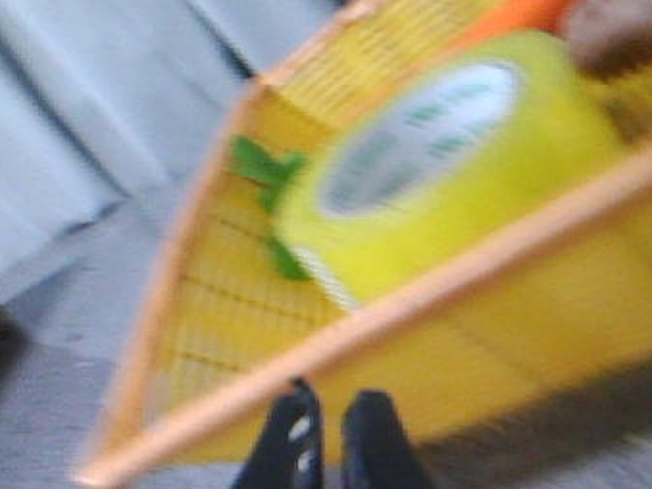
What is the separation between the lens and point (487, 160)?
268mm

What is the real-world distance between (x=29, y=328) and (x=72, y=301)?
4.0 cm

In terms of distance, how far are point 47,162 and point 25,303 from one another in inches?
4.50

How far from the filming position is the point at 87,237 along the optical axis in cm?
73.9

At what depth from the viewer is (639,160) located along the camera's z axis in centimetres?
18.3

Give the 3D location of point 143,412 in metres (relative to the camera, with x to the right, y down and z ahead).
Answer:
(-0.054, 0.050, 0.281)

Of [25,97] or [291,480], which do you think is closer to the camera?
[291,480]

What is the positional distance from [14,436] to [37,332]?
5.04 inches

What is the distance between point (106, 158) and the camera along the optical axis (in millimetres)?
740

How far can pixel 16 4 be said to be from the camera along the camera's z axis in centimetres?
64.3

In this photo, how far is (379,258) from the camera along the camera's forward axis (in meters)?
0.278

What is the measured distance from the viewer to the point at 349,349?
218 mm

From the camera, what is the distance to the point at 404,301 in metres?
0.209

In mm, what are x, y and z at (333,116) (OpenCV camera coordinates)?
(4, -65, 476)

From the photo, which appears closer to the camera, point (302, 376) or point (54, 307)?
point (302, 376)

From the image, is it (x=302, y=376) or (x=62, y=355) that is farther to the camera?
(x=62, y=355)

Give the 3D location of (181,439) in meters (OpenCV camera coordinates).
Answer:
(-0.037, 0.050, 0.243)

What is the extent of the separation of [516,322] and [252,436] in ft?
0.257

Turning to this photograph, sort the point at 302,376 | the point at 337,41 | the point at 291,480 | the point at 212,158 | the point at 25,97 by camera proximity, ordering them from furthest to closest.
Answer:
the point at 25,97 > the point at 337,41 > the point at 212,158 > the point at 302,376 > the point at 291,480

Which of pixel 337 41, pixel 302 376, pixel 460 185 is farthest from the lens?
pixel 337 41

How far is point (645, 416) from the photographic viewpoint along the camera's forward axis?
0.780 feet

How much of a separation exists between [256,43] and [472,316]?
1.521ft

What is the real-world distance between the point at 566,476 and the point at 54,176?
1.917ft
